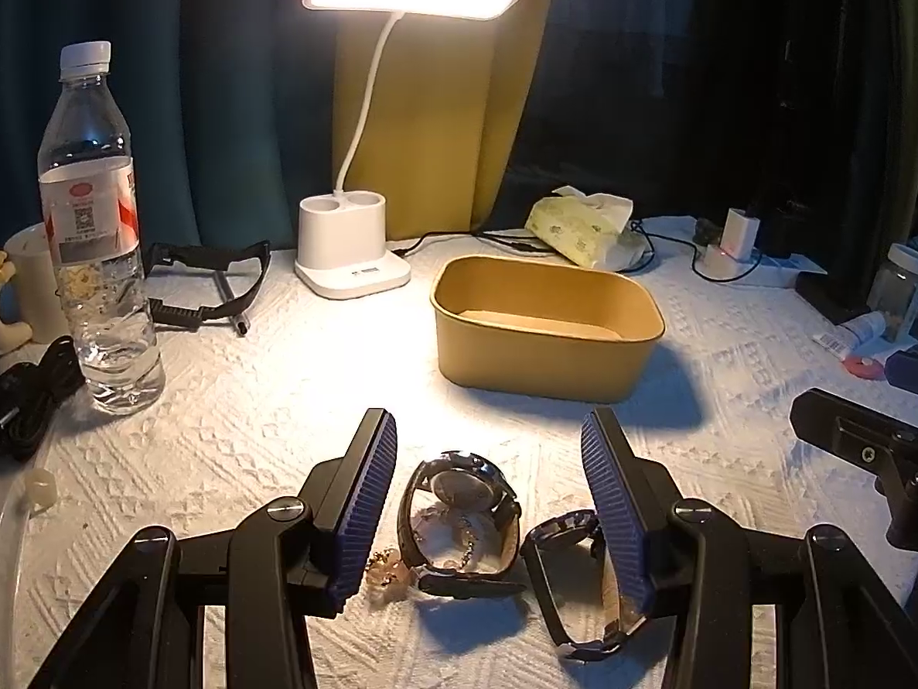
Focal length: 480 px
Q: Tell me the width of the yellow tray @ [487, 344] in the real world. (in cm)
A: 14.3 centimetres
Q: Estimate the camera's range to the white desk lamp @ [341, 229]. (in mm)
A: 438 millimetres
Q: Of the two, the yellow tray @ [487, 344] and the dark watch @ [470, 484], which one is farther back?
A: the yellow tray
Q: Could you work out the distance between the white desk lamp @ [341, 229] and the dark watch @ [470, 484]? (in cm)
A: 30.2 centimetres
